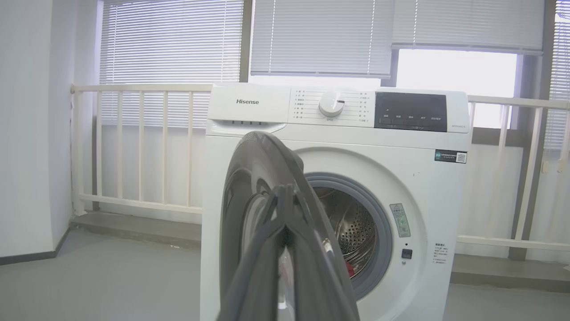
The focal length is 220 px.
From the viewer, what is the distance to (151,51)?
1487 mm

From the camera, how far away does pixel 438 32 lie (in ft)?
3.925

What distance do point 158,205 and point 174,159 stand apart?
1.044 ft

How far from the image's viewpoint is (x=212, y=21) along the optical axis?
1403mm

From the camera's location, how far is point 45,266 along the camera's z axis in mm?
1081

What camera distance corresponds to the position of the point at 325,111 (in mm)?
486

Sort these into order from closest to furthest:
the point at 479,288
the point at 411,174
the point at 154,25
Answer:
the point at 411,174
the point at 479,288
the point at 154,25

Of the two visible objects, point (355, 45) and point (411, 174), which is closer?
point (411, 174)

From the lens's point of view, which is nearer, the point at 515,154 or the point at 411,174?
the point at 411,174

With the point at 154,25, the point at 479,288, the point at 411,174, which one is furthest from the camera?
the point at 154,25

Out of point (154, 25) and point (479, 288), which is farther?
point (154, 25)

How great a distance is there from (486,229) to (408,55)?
1.192 m

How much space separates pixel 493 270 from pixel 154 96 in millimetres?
2386

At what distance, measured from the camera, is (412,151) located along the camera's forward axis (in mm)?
467

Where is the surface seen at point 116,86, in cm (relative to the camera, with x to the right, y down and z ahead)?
(-111.7, -57.3, 139.2)

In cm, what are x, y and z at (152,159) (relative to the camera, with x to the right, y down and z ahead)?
(-89.6, -8.8, 145.2)

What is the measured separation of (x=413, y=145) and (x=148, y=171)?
157.1 centimetres

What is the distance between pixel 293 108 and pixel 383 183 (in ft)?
0.889

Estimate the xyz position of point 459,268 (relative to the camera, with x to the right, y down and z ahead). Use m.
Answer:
(1.042, 0.572, 1.249)

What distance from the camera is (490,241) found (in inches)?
50.60

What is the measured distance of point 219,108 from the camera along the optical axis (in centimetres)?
53.4

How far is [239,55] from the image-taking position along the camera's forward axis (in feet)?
4.586

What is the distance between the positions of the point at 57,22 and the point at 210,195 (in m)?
1.722
